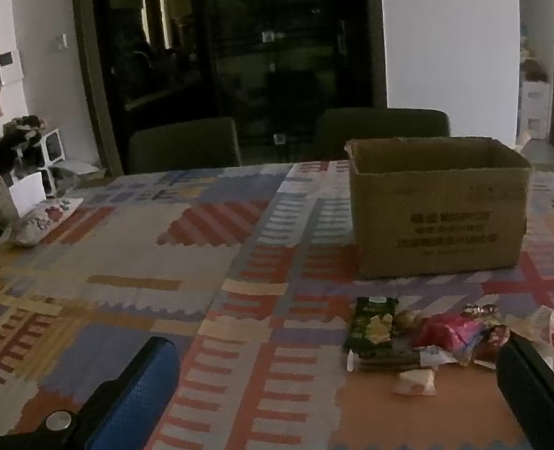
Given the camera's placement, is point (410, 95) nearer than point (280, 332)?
No

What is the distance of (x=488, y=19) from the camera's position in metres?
1.260

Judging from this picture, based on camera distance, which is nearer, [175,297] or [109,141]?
[175,297]

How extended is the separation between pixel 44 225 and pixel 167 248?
0.384 meters

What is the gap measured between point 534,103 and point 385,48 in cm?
259.5

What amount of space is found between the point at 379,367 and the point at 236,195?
55.8 centimetres

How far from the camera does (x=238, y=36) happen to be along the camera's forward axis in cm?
167.4

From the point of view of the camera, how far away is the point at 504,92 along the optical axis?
4.561 ft

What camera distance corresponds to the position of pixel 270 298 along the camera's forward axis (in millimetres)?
504

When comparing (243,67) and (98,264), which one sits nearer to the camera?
(98,264)

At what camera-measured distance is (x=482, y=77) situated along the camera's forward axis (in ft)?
4.562

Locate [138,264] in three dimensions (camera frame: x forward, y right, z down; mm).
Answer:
(638, -242, 66)

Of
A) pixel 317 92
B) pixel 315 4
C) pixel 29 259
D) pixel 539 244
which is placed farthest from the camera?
pixel 317 92

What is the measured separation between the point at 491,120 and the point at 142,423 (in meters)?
1.769

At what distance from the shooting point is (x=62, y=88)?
1895mm

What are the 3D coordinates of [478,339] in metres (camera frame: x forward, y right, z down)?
(0.359, 0.214, 0.125)

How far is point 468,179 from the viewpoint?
1.345ft

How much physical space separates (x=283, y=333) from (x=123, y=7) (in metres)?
2.065

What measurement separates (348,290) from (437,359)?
17.1 cm

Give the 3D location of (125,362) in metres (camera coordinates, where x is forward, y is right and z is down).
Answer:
(0.431, -0.194, 0.167)

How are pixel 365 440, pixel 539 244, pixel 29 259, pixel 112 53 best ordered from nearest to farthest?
pixel 365 440, pixel 539 244, pixel 29 259, pixel 112 53

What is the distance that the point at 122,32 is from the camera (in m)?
1.835

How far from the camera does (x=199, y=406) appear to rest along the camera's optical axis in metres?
0.360
